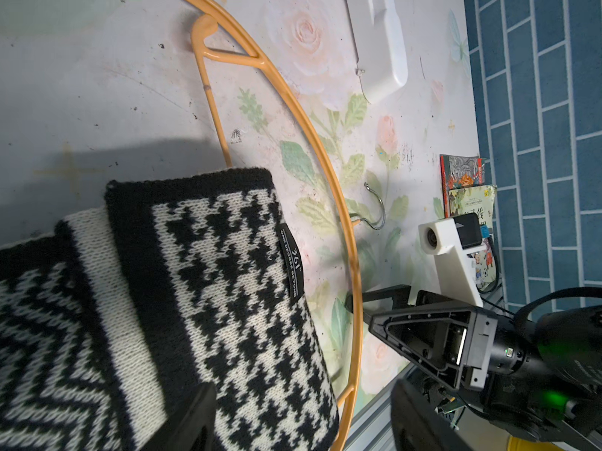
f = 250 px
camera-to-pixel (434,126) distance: 16.7 in
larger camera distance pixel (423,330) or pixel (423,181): Pixel (423,181)
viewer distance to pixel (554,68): 18.3 in
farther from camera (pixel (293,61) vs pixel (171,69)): Pixel (293,61)
